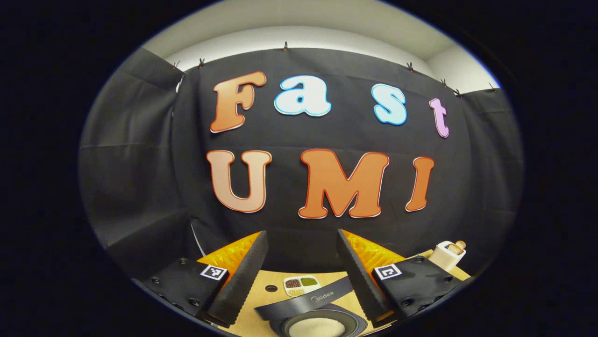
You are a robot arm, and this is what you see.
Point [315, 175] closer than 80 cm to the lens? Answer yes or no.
yes
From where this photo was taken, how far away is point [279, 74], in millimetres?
544 mm
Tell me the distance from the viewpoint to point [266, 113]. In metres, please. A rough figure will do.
0.56 m
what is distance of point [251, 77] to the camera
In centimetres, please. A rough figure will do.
55 cm
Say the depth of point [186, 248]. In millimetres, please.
539 mm
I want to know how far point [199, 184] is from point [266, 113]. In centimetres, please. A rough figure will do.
53 cm
